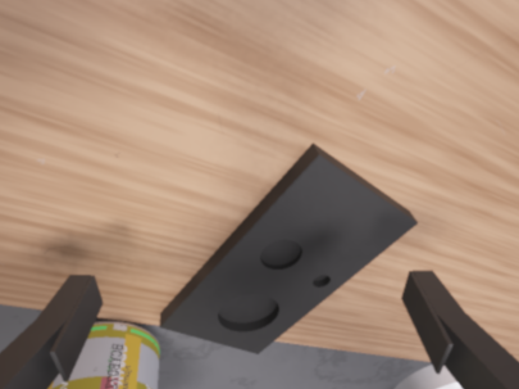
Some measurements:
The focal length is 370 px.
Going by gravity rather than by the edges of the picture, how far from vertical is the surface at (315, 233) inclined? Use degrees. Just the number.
90

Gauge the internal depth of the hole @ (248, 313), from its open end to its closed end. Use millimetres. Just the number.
6

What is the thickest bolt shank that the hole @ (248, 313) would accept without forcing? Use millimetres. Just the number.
33

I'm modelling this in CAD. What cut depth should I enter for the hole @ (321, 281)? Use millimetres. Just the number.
5

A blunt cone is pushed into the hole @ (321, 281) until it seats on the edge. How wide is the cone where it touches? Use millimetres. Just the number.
9

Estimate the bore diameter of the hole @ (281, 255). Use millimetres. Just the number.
20

